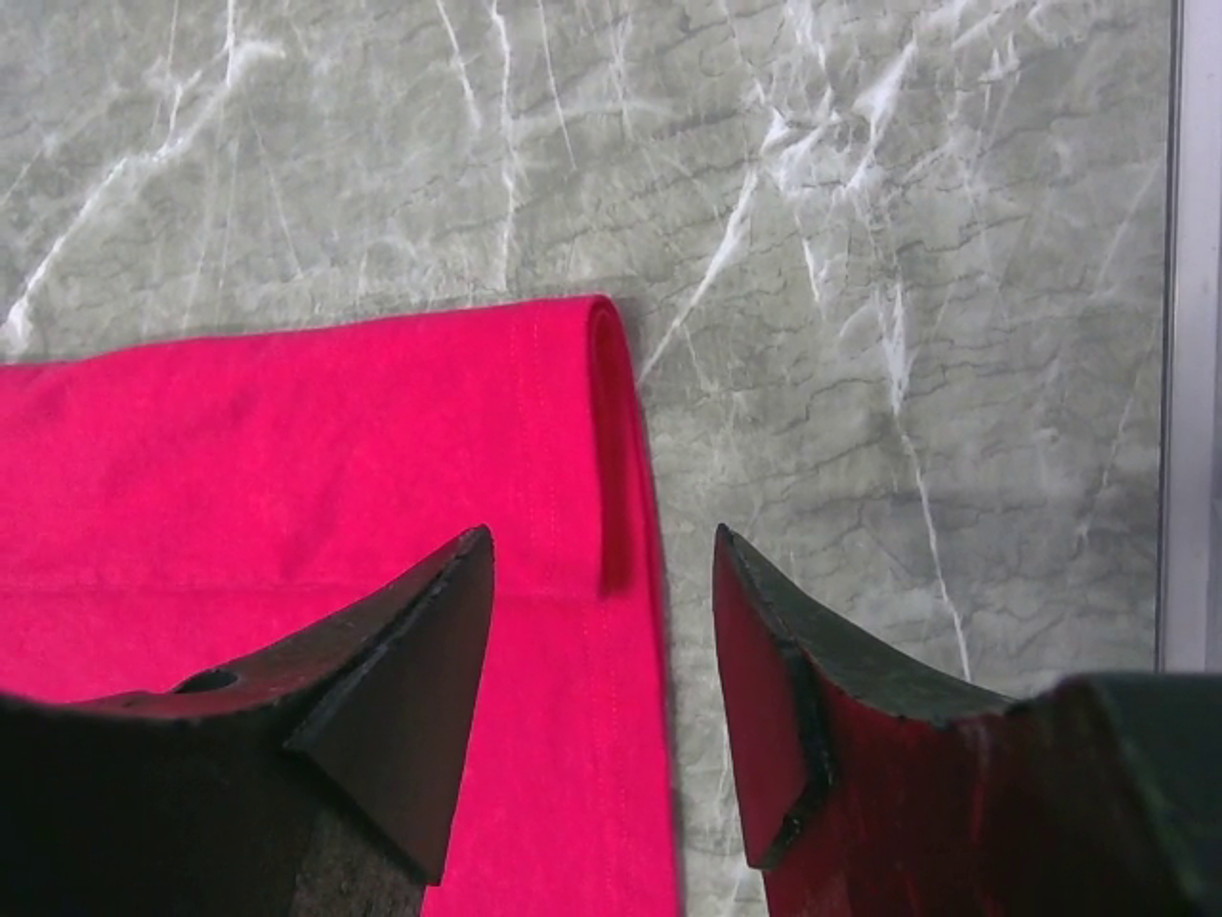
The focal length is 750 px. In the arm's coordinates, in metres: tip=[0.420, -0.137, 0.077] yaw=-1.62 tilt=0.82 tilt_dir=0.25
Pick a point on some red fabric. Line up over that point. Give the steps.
Red fabric: pixel (210, 491)
Where the gripper would land: (678, 499)
Gap right in the picture ~ -0.154 m
Gap up in the picture ~ -0.004 m
Picture right, in the arm's axes = (cos(yaw), sin(yaw)) = (cos(-1.62), sin(-1.62)) = (-0.049, -0.999)
Picture up, in the arm's axes = (-sin(yaw), cos(yaw)) = (0.999, -0.049)
Move = gap right * picture right + gap up * picture up = -0.154 * (-0.049, -0.999) + (-0.004) * (0.999, -0.049) = (0.004, 0.154) m
Goal = tip + move = (0.420, -0.137) + (0.004, 0.154) = (0.424, 0.017) m
Distance to move = sqrt(0.004**2 + 0.154**2) = 0.154 m
Lined up before the move (within 0.02 m)? 0.154 >= 0.02, so no
